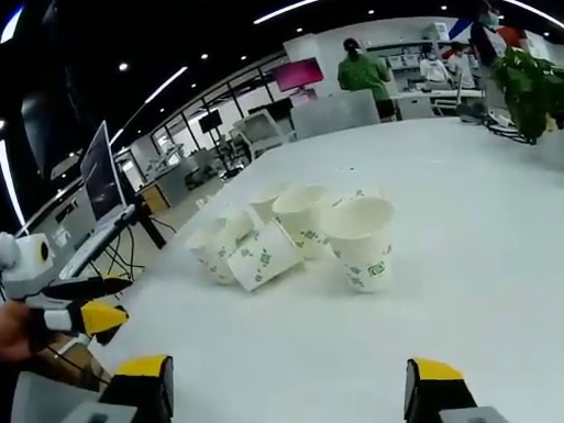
(1) In a camera frame with z pointing forward, is the z-offset from the monitor at (x=298, y=74) to the paper cup at (x=356, y=224) negative or positive?
Solution: negative
(2) If this were one lens of a stereo pair, which would show the larger disparity between left and right images: the monitor at (x=298, y=74) or the paper cup at (x=356, y=224)?
Solution: the paper cup
(3) Using top-left origin pixel coordinates, which of the paper cup at (x=356, y=224) or the monitor at (x=298, y=74) has the maximum vertical coordinate?
Solution: the paper cup
